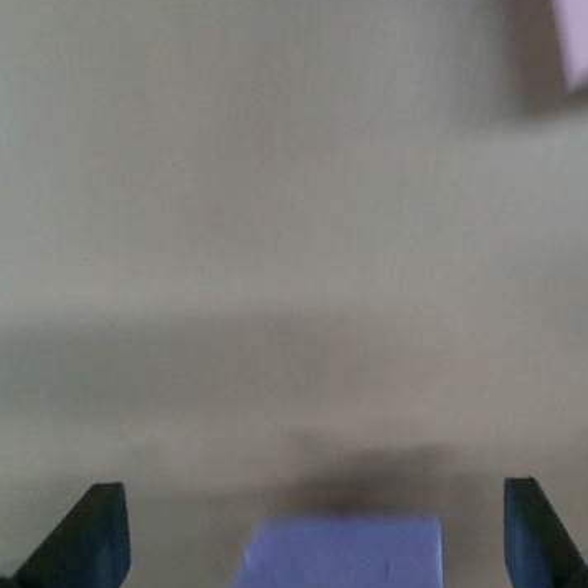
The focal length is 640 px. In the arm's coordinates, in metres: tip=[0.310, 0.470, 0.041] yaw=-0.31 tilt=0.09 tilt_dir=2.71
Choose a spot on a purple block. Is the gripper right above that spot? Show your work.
Purple block: pixel (332, 583)
Where the gripper would land: (338, 424)
Error right in the image ≈ 0.004 m
Error up in the image ≈ -0.024 m
Image right, in the arm's axes = (cos(yaw), sin(yaw)) = (cos(-0.31), sin(-0.31)) = (0.952, -0.305)
Image up, in the arm's axes = (-sin(yaw), cos(yaw)) = (0.305, 0.952)
Move = error right × image right + error up × image up = 0.004 × (0.952, -0.305) + (-0.024) × (0.305, 0.952) = (-0.004, -0.024) m
New position = tip + move = (0.310, 0.470) + (-0.004, -0.024) = (0.306, 0.446) m
Distance to move = √((-0.004)² + (-0.024)²) = 0.024 m
Lined up (within 0.02 m)? 0.024 ≥ 0.02, so no
